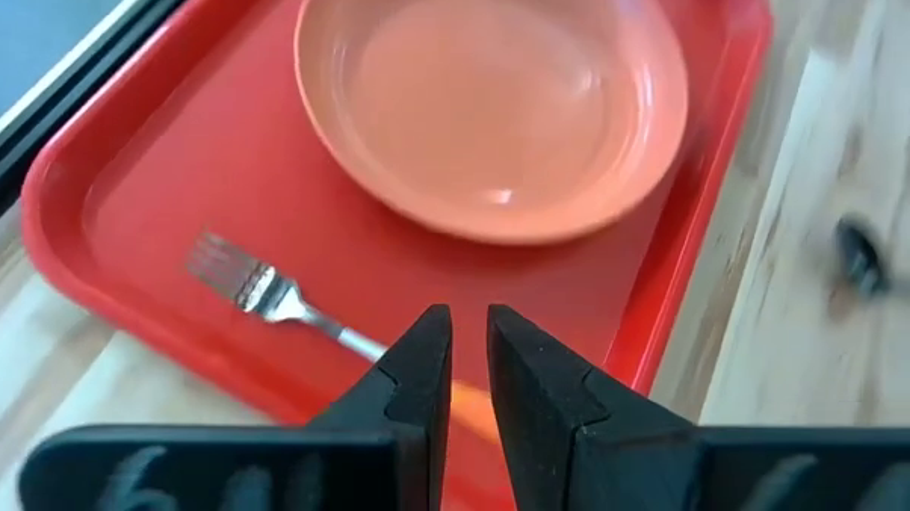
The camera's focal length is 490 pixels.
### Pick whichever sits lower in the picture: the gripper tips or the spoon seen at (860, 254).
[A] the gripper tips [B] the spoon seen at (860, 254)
A

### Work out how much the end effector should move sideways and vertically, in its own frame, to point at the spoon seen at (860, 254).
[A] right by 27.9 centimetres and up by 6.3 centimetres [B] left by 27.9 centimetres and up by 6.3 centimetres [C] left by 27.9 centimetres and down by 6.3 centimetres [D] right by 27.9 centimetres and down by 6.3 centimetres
D

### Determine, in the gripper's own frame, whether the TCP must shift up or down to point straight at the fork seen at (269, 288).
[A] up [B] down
B

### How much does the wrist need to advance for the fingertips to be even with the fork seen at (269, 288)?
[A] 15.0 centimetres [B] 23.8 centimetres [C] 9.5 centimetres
A

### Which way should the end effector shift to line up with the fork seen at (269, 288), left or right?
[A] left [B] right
A

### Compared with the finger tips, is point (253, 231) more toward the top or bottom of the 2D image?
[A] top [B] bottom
A

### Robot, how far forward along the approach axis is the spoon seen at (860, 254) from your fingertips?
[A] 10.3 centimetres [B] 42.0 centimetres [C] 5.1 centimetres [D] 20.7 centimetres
D

